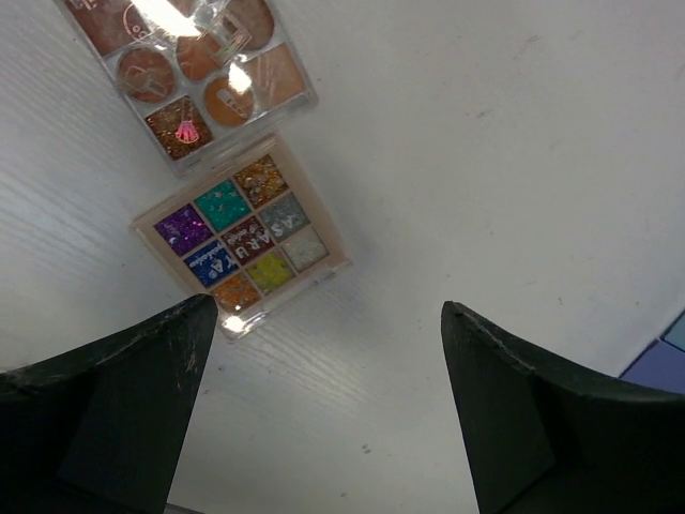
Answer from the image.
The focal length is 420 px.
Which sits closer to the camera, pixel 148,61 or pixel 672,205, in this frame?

pixel 148,61

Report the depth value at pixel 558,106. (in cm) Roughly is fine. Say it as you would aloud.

twenty-two centimetres

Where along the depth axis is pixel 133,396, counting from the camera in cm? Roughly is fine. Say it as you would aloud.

nine centimetres

